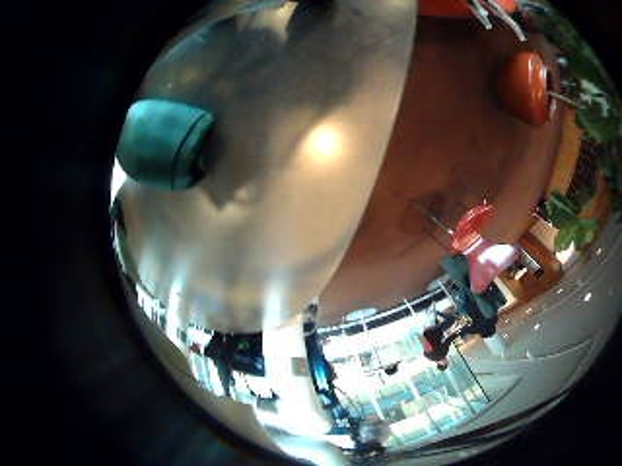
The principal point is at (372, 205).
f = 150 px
I need the actual distance from the spot at pixel 273,266 to the spot at pixel 451,313, not the on-screen one. I need it in feet.

11.7 feet

I'd like to know which is nearer the camera: the spot at pixel 451,313 or the spot at pixel 401,119.

the spot at pixel 401,119

How much distance lies between the spot at pixel 308,278 and the spot at pixel 444,278, point to point? I need it in feet.

10.6 feet

If I'm looking through this camera, how far away is the spot at pixel 444,278? I need it in feet.

8.5 feet

Out of the spot at pixel 308,278 and the spot at pixel 416,245, which is closer in?

the spot at pixel 308,278

